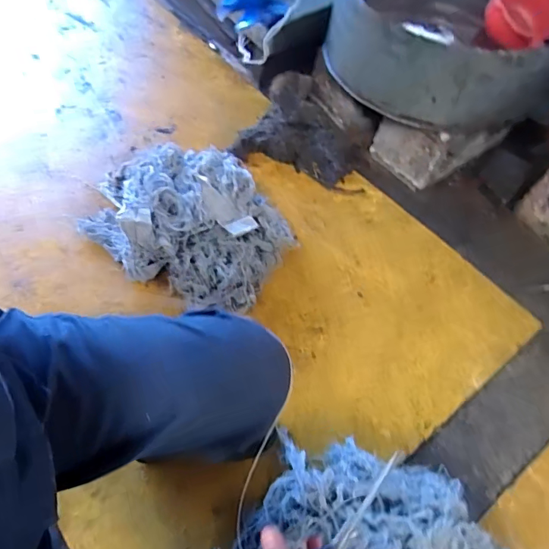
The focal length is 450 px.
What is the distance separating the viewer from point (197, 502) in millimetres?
774

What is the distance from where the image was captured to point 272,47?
4.239 feet

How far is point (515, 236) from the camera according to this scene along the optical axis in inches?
46.14

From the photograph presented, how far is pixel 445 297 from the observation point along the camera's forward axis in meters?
1.053

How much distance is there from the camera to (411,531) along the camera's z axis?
25.46 inches

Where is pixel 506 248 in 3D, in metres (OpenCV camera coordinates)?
(0.545, -0.060, 1.136)

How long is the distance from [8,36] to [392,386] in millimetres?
1531

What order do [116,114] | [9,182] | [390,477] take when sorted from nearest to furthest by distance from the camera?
[390,477] → [9,182] → [116,114]

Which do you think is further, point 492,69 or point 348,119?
point 348,119

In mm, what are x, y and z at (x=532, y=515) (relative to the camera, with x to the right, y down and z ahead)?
(448, 424, 827)

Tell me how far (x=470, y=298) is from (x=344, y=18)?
2.312ft

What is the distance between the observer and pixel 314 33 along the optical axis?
1.243m

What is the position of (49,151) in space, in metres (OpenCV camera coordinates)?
(-0.591, -0.321, 1.149)

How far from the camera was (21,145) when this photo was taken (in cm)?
116.4

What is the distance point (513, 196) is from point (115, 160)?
39.78 inches

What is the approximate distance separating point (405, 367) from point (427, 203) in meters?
0.493

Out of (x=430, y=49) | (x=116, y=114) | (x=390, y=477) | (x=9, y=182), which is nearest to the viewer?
(x=390, y=477)

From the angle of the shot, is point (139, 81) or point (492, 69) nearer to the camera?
point (492, 69)

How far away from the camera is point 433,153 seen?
3.692ft

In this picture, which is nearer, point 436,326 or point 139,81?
point 436,326

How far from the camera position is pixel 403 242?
1.115 meters

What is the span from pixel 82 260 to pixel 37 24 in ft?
3.035

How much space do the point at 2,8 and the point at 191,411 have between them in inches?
65.32
